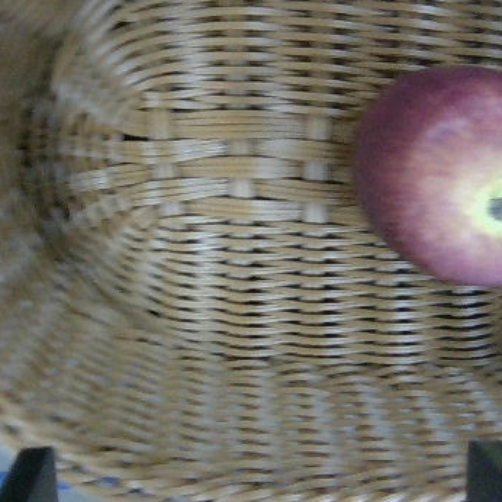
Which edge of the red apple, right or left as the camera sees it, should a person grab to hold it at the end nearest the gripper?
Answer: Left
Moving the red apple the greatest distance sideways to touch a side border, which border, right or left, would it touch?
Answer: Left
